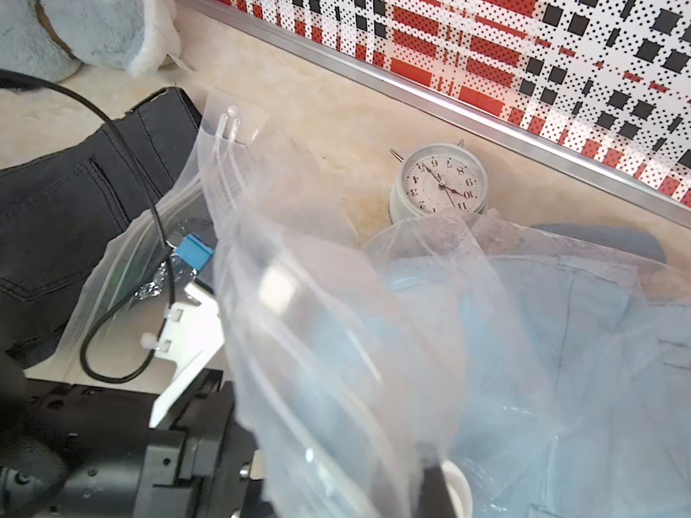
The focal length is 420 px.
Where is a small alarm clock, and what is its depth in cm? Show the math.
Position in the image: (441, 187)
Edges: (392, 186), (487, 175)
Apparent span = sqrt((487 - 392)**2 + (186 - 175)**2) = 96 px
Actual span ~ 10.9 cm
Distance from the camera = focal length * actual span / apparent span = 420 * 10.9 / 96 = 47.7 cm
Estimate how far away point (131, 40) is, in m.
0.519
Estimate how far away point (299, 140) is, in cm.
56.0
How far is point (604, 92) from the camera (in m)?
0.511
